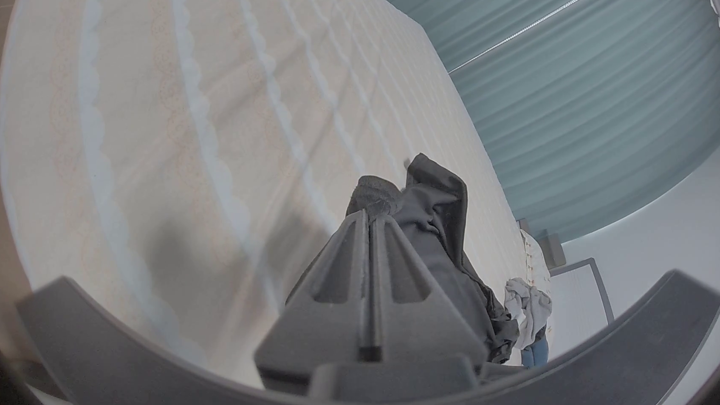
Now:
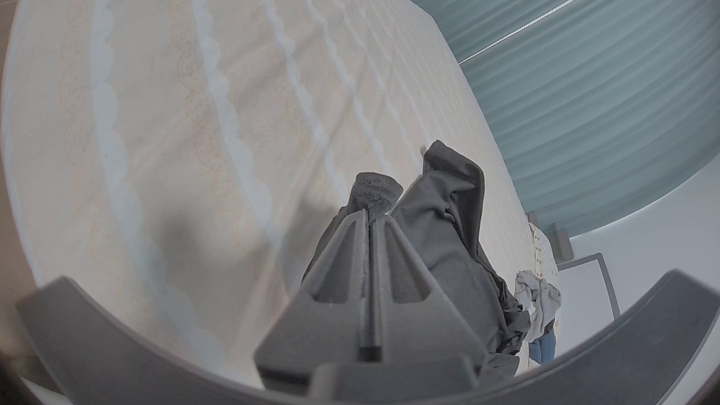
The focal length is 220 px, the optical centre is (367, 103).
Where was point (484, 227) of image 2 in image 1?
[469, 238]
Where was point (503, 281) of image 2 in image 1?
[490, 291]
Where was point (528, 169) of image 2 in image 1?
[520, 176]
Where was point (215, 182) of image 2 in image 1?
[195, 199]
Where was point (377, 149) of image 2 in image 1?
[358, 164]
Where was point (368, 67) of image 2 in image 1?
[351, 81]
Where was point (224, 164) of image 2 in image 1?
[204, 183]
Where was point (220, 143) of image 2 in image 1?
[200, 162]
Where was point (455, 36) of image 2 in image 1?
[445, 44]
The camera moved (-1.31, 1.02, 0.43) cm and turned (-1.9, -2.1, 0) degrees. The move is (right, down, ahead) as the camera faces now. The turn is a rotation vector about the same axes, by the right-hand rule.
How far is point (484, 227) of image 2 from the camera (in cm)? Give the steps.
Match in image 1: (469, 238)
Lens distortion: too large to triangulate
Depth by eye: about 42.1 cm
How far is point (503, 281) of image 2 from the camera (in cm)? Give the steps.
Match in image 1: (490, 291)
Lens distortion: too large to triangulate
Depth by eye: about 33.6 cm
